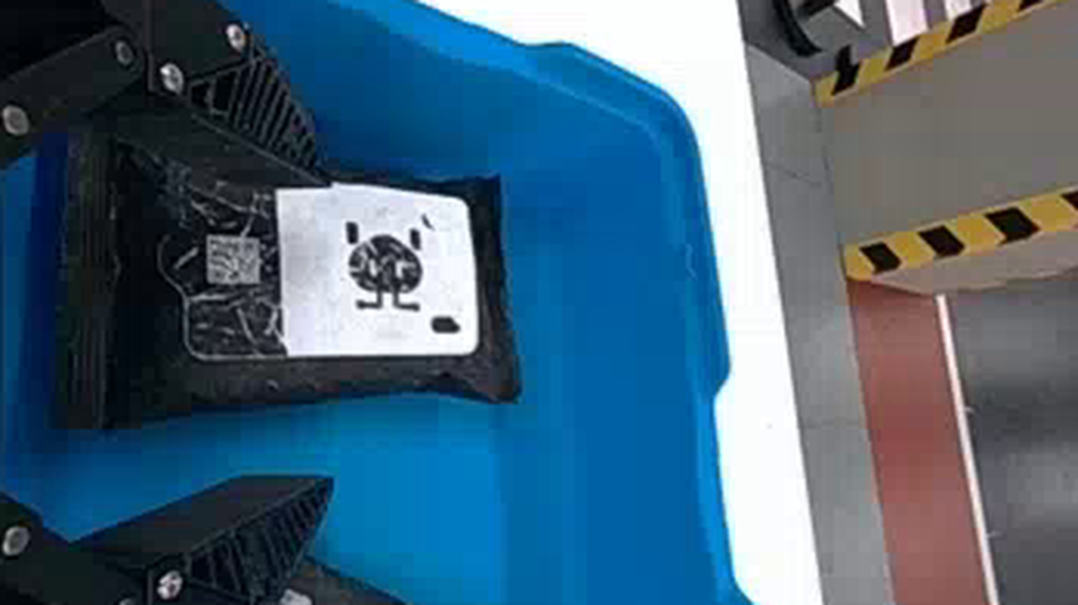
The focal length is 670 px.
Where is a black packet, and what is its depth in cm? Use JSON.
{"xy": [186, 337], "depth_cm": 17.8}
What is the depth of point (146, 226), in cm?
18.3
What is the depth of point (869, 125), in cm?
218.0
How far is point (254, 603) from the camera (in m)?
0.130
